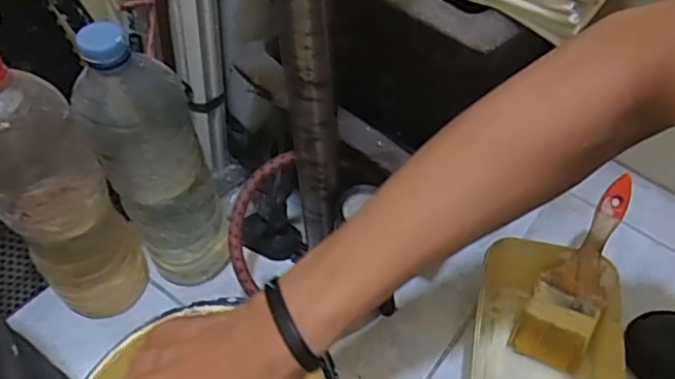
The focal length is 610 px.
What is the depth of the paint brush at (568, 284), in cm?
63.3
